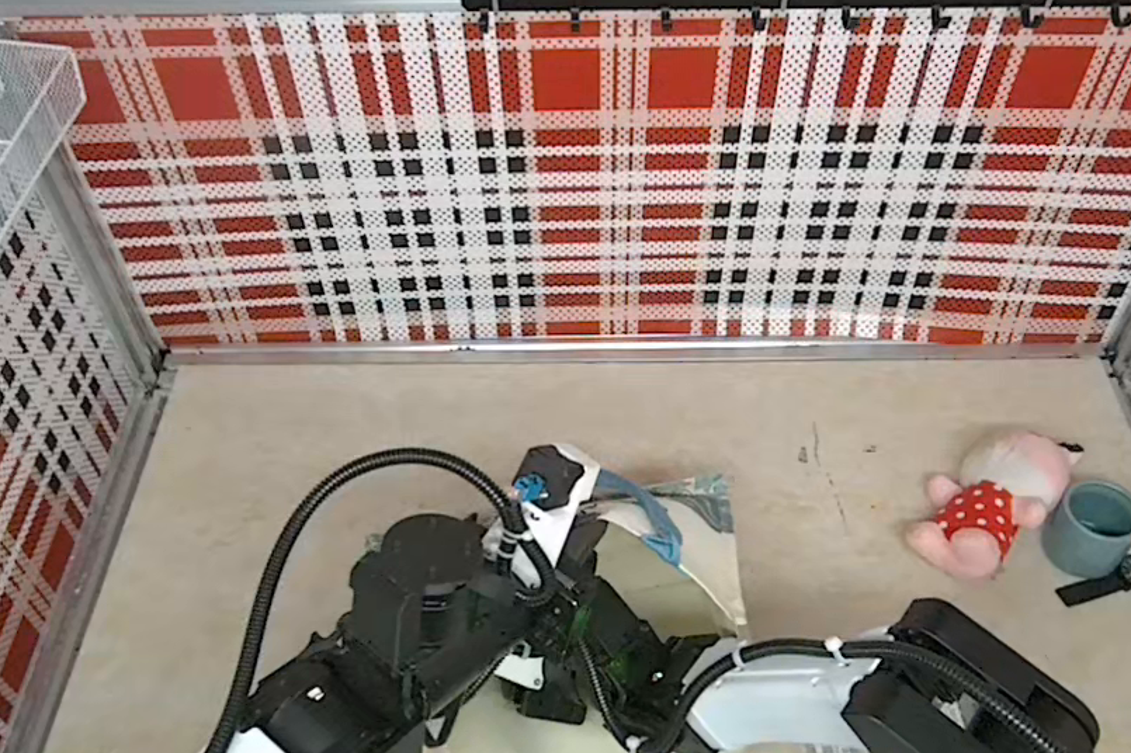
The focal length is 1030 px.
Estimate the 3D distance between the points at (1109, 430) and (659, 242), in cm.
55.3
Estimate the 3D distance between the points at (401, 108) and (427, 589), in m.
0.65
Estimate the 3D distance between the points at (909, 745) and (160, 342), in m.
1.06
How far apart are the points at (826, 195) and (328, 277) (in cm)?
57.9
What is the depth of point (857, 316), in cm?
127.6
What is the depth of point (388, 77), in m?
1.00
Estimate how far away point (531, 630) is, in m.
0.65
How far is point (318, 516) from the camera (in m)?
0.62
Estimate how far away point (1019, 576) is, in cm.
103.4
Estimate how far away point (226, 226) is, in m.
1.15
